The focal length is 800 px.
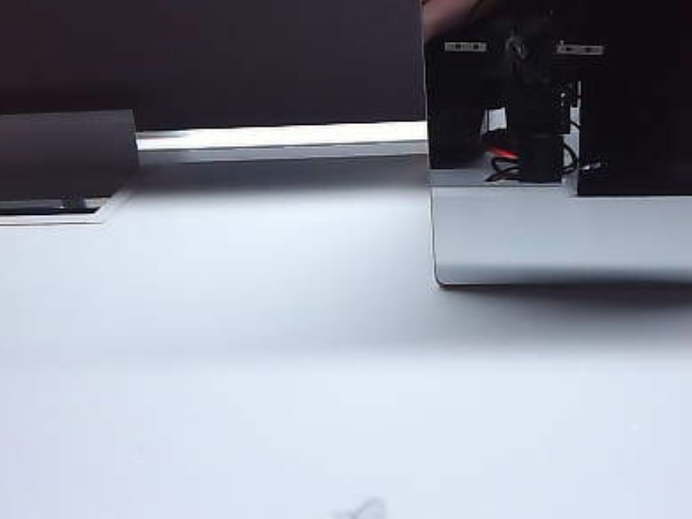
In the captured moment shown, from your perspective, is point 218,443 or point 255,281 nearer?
point 218,443

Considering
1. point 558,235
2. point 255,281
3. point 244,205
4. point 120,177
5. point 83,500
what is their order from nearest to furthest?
1. point 83,500
2. point 558,235
3. point 255,281
4. point 244,205
5. point 120,177

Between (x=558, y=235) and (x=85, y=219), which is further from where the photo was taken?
(x=85, y=219)

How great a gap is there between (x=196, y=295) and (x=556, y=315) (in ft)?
0.72

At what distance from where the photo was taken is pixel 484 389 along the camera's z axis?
389 mm

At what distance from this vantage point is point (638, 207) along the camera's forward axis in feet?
1.43

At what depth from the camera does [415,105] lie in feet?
2.29

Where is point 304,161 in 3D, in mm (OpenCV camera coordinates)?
(-36, -86, 705)

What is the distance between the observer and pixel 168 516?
0.34 metres

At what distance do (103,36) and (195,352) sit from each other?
1.255 feet

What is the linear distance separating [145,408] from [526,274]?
22.1 cm

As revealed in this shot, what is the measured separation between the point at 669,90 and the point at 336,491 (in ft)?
0.86

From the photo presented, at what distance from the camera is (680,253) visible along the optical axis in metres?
0.44

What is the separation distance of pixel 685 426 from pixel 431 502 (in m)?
0.12

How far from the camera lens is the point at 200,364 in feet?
1.44

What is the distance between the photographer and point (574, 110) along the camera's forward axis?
1.392 feet

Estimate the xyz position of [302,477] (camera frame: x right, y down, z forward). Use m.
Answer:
(-0.018, 0.093, 0.350)

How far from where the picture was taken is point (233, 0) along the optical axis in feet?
2.22

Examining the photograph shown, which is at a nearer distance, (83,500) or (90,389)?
(83,500)

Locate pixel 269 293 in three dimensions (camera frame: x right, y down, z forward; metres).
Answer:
(-0.047, 0.021, 0.497)

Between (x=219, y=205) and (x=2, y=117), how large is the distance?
0.23 m

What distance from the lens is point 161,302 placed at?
1.651 ft

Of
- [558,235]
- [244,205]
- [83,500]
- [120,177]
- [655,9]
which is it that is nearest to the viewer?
[83,500]
